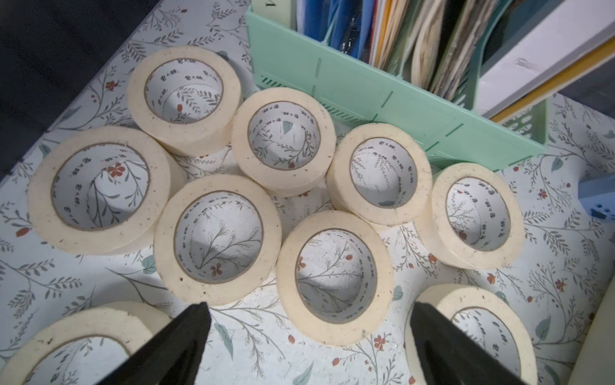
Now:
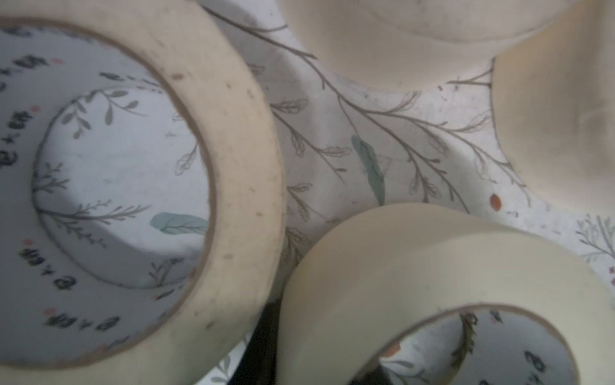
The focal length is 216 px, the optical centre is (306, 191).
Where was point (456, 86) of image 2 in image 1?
[261, 287]
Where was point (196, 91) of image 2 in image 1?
[133, 345]
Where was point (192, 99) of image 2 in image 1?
[132, 348]
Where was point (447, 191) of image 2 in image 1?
[265, 339]
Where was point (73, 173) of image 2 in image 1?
[81, 374]
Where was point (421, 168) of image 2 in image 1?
[250, 331]
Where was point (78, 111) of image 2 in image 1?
[88, 343]
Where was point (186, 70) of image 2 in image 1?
[130, 339]
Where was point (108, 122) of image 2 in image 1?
[101, 345]
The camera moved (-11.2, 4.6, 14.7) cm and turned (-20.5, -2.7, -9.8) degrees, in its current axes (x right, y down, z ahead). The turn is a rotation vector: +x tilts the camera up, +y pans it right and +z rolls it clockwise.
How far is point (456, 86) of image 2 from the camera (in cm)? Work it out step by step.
Match in image 1: (261, 287)
Lens distortion: small
Without the rotation = (261, 287) rotated by (20.5, 2.7, 9.8) degrees = (267, 197)
Shift in x = 267 - 456 = -189 px
Pixels from centre = 267 - 306 = -39 px
Depth = (focal length × move right - pixels from centre × move ahead) / shift = (216 × (-11.2) - (-39) × 14.7) / (-189) = (-2419.2 - (-573.3)) / (-189) = -1845.9 / (-189) = 9.8 cm
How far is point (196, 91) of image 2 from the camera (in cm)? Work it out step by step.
Match in image 1: (133, 345)
Lens distortion: small, but non-square pixels can throw off triangulation
Depth by eye ≈ 5.3 cm
